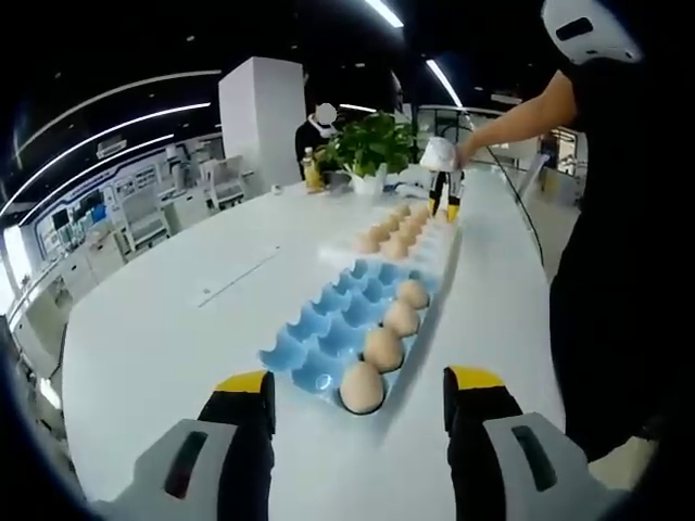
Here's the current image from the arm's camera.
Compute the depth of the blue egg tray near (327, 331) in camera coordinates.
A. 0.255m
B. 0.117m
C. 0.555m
A. 0.255m
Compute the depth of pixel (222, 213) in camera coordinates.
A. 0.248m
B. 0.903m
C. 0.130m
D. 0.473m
B. 0.903m
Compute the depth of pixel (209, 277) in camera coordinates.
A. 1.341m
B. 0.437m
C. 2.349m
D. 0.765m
B. 0.437m
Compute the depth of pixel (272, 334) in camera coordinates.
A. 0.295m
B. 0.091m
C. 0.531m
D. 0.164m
A. 0.295m
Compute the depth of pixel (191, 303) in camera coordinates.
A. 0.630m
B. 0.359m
B. 0.359m
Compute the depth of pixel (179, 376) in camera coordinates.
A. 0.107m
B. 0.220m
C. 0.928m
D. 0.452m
B. 0.220m
